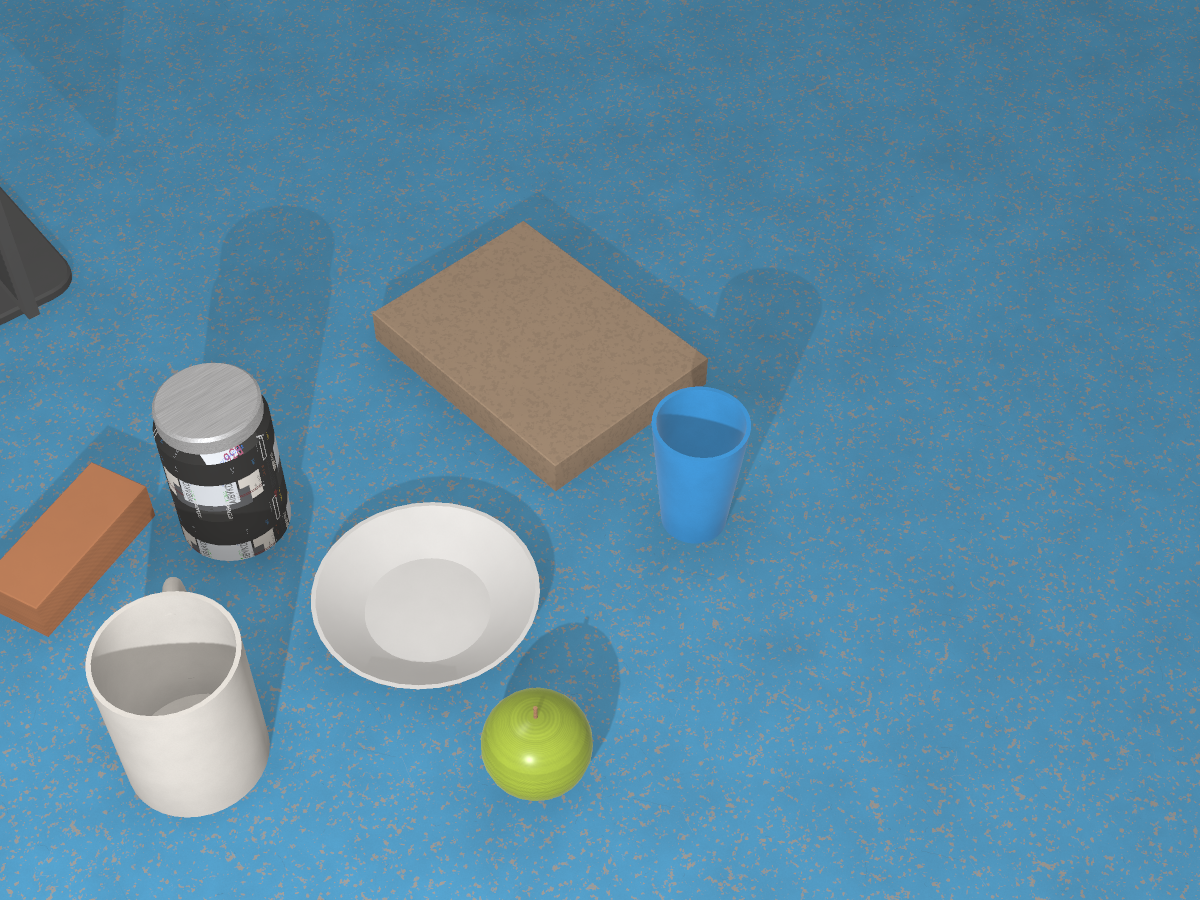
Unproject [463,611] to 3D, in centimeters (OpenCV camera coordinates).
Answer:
(-9.1, 10.7, 110.2)

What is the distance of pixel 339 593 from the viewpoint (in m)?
1.099

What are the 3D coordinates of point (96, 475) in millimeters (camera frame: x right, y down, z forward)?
(-344, 17, 1137)

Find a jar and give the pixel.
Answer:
[221, 461]

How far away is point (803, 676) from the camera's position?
1076mm

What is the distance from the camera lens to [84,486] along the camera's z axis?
1131 mm

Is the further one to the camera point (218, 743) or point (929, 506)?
point (929, 506)

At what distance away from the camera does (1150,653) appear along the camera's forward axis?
109.0cm

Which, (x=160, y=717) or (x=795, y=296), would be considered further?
(x=795, y=296)

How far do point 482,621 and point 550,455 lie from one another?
132 millimetres

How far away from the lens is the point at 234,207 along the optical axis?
4.480ft

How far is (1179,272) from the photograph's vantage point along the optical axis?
1.323 metres

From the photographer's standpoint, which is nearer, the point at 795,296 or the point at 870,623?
the point at 870,623

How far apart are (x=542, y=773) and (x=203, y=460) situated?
292 millimetres

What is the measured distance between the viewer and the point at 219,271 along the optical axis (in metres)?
1.316

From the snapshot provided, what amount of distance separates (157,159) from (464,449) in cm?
42.2

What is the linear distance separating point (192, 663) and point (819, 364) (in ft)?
1.686

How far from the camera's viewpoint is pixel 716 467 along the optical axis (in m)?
1.071
